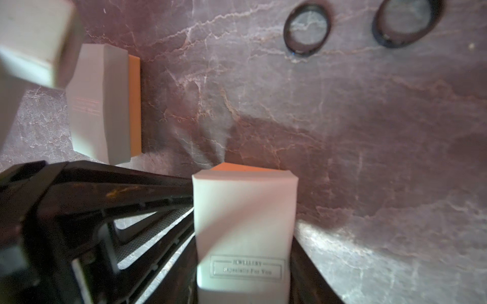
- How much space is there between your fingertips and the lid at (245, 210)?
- About 2.9cm from the lid at (245, 210).
